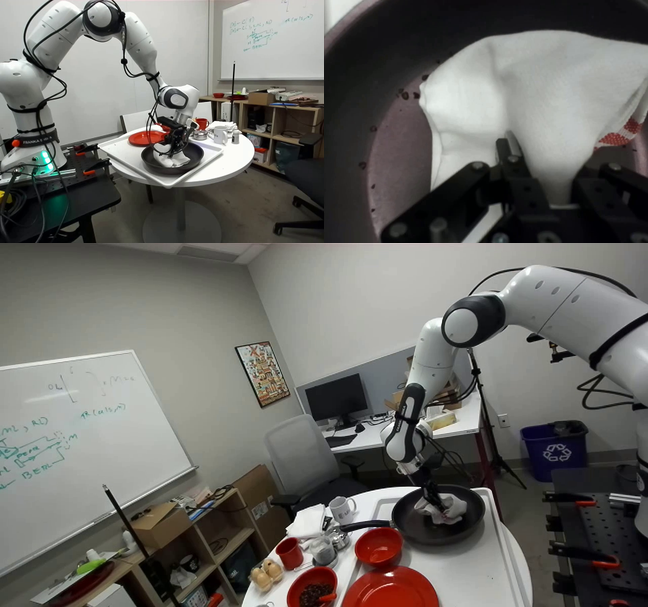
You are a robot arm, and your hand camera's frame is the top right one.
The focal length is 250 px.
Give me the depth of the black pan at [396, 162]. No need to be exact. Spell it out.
one hundred ninety-nine millimetres
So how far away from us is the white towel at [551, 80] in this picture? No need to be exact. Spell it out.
one hundred thirty-five millimetres
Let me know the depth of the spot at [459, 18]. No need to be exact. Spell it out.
one hundred eighty-four millimetres
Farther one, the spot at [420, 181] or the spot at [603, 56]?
the spot at [420, 181]
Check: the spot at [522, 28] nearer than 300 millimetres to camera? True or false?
true
